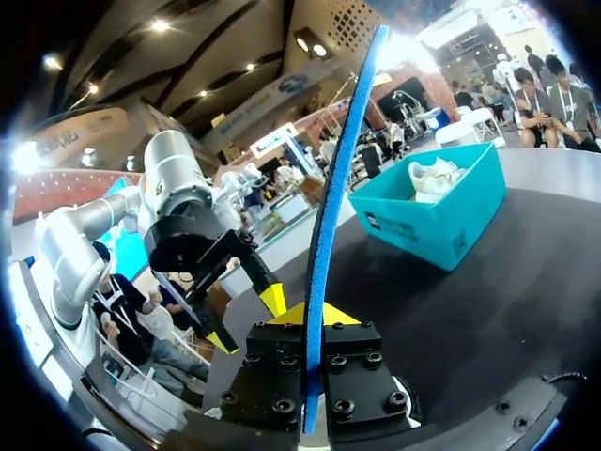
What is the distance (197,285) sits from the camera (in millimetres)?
216

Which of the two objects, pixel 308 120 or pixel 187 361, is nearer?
pixel 187 361

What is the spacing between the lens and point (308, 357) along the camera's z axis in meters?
0.073

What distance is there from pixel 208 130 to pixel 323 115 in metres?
4.147

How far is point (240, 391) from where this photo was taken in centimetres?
4.7

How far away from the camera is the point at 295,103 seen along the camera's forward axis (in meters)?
5.834

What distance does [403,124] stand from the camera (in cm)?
521.8

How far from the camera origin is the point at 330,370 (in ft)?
0.207

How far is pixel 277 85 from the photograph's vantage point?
531.4 centimetres

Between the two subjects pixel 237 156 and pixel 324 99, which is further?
pixel 237 156

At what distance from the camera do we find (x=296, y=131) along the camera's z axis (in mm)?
6134

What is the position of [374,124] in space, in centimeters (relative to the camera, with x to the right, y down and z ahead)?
(199.9, -353.9, 568.2)

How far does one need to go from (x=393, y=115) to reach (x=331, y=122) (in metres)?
2.124

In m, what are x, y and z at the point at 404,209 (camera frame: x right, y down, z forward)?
(0.169, -0.041, 0.343)

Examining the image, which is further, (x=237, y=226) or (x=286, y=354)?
(x=237, y=226)

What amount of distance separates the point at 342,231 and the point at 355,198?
0.844 ft

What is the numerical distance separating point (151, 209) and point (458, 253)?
1.686 feet

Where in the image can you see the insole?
(343,188)
